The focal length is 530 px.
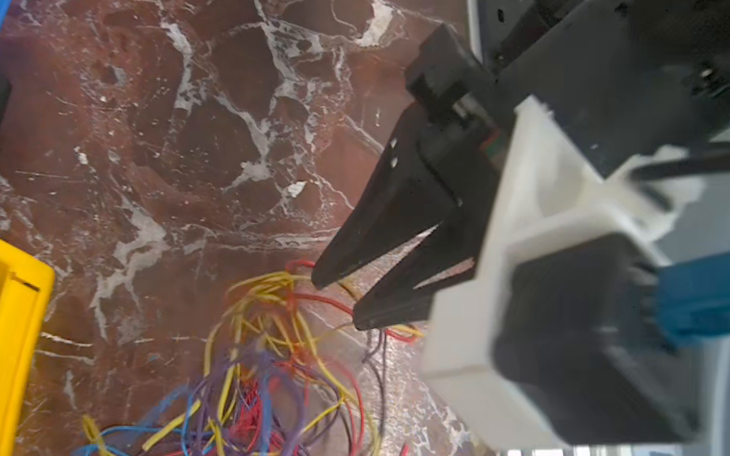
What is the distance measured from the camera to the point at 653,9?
0.572 ft

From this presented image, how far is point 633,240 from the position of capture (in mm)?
128

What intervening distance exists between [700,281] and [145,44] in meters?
0.41

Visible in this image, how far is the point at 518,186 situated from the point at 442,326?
0.04 metres

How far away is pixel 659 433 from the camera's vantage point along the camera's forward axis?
0.12 meters

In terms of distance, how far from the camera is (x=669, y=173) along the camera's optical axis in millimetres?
179

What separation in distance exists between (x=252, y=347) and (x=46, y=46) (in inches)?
10.85

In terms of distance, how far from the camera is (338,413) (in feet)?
1.14

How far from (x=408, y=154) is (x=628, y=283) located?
0.09m

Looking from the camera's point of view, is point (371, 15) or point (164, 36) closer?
point (164, 36)

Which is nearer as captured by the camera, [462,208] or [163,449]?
[462,208]

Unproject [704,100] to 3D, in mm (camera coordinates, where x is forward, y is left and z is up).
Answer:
(178, -91, 33)

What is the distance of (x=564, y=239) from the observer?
0.14 metres

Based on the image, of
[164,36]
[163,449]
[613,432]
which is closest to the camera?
[613,432]

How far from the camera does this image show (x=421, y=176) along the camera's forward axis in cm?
18.6

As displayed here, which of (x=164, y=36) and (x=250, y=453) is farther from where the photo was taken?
(x=164, y=36)

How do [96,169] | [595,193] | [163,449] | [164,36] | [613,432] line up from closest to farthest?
1. [613,432]
2. [595,193]
3. [163,449]
4. [96,169]
5. [164,36]

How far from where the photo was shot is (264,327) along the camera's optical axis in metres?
0.35

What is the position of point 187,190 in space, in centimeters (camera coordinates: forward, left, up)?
(37.1, 13.1, 2.6)

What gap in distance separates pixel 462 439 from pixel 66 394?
0.836 ft

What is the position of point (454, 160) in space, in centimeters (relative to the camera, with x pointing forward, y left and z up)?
(18.2, -2.6, 2.0)

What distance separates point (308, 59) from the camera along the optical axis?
46.1 cm

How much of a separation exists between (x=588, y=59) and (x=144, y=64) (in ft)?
1.10
